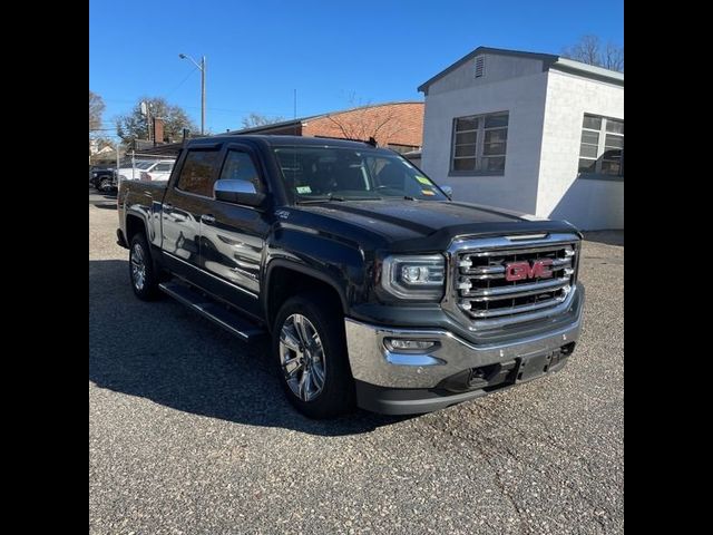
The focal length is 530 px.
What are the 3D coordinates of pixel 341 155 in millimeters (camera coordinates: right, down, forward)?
(-130, -965, 4574)

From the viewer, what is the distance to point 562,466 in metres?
2.97

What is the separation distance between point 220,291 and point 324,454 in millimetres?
2026

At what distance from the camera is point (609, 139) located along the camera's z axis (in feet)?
49.6

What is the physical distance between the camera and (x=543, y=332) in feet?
10.5

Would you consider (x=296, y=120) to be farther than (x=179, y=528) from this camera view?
Yes

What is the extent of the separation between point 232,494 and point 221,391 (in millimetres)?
1297

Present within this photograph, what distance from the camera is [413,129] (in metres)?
31.6

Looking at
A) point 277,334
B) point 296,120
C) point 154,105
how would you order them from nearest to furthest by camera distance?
point 277,334
point 296,120
point 154,105

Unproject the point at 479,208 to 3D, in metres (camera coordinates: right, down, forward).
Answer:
(0.89, -0.42, 3.83)

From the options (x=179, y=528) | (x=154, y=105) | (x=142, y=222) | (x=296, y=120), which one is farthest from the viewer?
(x=154, y=105)

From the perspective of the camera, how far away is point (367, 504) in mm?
2605

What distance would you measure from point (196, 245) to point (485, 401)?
9.51 feet

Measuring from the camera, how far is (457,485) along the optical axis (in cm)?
277

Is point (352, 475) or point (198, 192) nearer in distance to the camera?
point (352, 475)

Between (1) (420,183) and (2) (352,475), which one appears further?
(1) (420,183)

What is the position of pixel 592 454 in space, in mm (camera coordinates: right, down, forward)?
(1381, 1094, 3109)

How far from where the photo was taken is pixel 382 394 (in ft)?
9.54

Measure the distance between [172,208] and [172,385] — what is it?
2155 mm

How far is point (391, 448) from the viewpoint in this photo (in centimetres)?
313

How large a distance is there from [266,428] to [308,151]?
2.26m

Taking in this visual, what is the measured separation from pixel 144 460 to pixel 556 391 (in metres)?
2.88

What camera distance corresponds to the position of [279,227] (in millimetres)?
3674
